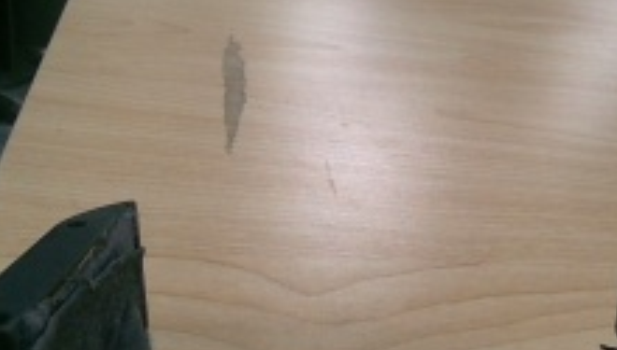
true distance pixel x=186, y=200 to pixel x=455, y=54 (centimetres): 18.7
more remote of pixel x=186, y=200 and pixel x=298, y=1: pixel x=298, y=1
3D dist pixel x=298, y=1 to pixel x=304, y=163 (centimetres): 14.8
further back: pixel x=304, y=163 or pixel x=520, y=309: pixel x=304, y=163
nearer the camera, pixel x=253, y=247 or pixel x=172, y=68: pixel x=253, y=247
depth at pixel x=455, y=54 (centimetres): 32.0
